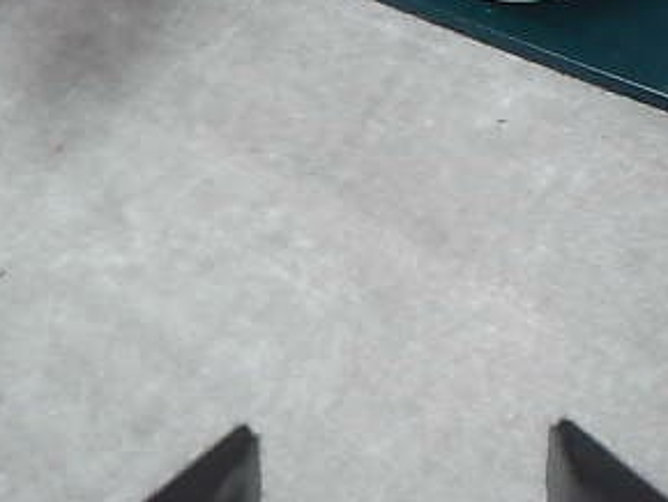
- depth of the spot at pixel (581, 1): 35 centimeters
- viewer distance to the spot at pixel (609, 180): 33 centimeters
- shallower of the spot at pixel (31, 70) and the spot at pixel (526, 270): the spot at pixel (526, 270)
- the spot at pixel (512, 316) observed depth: 32 centimeters
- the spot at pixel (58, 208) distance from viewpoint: 38 centimeters
